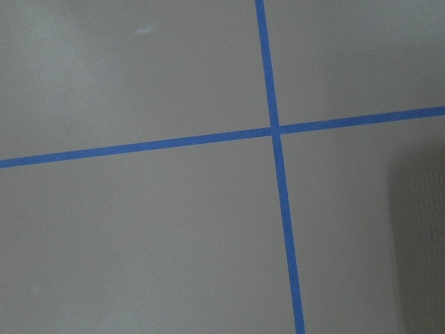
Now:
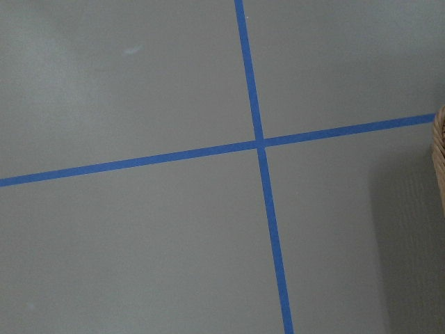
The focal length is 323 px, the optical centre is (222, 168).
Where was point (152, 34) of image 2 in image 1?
[166, 13]
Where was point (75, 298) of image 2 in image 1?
[80, 284]
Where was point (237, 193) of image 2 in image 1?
[250, 181]
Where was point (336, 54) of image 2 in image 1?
[357, 40]
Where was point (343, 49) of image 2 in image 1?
[364, 34]
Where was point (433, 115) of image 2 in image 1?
out of view
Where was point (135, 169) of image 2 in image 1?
[145, 153]
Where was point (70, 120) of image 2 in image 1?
[78, 101]
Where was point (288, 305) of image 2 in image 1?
[299, 297]
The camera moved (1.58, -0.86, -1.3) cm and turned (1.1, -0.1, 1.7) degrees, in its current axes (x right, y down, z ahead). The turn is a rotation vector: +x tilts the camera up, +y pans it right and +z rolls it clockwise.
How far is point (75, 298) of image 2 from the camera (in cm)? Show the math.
Same point in image 1: (80, 284)
Lens distortion: small
Corrected for the turn = (80, 284) rotated by (-1.1, 0.1, -1.7) degrees = (83, 295)
Parallax in x = 83 - 75 = 8 px, too small to triangulate
Depth ≈ 40.1 cm
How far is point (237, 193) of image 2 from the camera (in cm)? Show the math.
Same point in image 1: (250, 181)
Lens distortion: small
Corrected for the turn = (250, 181) rotated by (-1.1, 0.1, -1.7) degrees = (251, 186)
Parallax in x = 251 - 237 = 14 px
Pixels from centre = 251 - 222 = 29 px
Depth = (focal length × move right - pixels from centre × move ahead) / parallax = (323 × 1.58 - 29 × (-1.3)) / 14 = (510.34 - (-37.7)) / 14 = 548.04 / 14 = 39.1 cm
